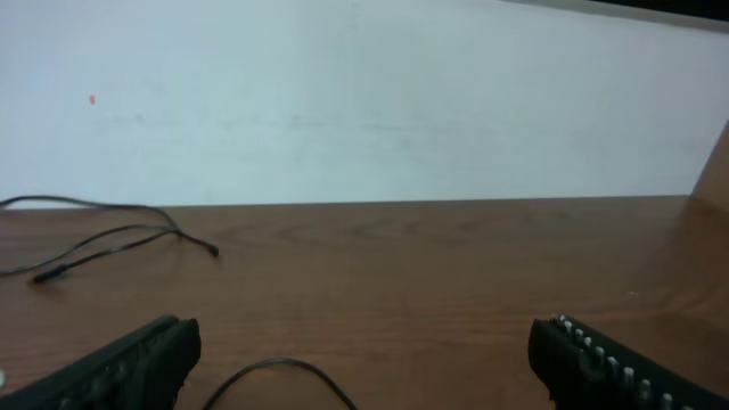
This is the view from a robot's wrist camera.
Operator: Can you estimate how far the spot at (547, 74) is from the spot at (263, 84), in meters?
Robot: 0.499 m.
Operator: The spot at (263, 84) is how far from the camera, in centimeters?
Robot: 55.7 cm.
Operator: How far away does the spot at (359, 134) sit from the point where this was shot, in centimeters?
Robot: 62.7 cm.
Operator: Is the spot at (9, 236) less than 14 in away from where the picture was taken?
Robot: Nope.
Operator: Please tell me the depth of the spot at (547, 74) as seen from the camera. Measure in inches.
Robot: 26.3 in.
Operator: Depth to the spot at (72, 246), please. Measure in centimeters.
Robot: 47.6 cm.
